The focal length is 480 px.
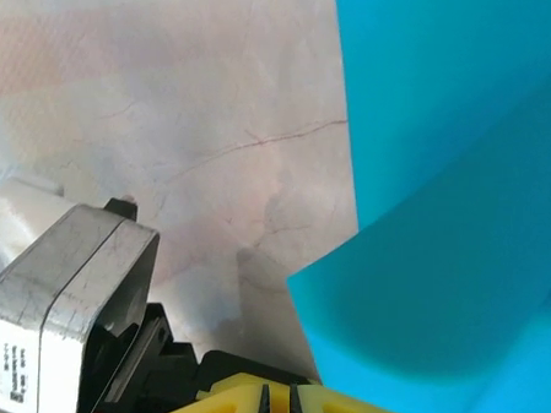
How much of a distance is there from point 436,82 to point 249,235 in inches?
3.50

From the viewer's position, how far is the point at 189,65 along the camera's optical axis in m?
0.158

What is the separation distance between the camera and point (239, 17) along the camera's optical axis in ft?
0.437

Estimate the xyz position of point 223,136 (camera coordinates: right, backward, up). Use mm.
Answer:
(-17, -158, 23)

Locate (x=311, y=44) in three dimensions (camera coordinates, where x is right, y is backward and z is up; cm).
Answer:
(0.9, -11.9, 3.9)

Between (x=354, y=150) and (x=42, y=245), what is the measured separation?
7.7 cm

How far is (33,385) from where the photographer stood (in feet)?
0.378

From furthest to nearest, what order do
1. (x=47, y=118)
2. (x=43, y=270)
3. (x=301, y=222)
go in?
(x=47, y=118) > (x=301, y=222) > (x=43, y=270)

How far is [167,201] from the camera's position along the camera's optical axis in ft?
0.668

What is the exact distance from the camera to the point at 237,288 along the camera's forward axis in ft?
0.611

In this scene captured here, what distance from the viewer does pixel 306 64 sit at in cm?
12.2

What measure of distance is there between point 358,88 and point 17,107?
27.5cm

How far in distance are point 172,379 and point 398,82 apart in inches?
4.51

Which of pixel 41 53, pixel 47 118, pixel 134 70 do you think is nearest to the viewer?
pixel 134 70

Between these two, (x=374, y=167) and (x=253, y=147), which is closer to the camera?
(x=374, y=167)

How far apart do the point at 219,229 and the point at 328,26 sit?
0.091m

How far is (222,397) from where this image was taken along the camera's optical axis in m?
0.081

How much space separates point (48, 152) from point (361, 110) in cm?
24.5

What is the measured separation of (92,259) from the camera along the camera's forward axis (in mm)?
112

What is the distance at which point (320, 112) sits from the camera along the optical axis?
0.124 meters

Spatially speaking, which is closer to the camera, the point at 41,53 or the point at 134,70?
the point at 134,70

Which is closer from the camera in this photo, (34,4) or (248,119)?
(248,119)

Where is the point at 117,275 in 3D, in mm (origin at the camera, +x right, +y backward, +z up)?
(-37, -111, -16)
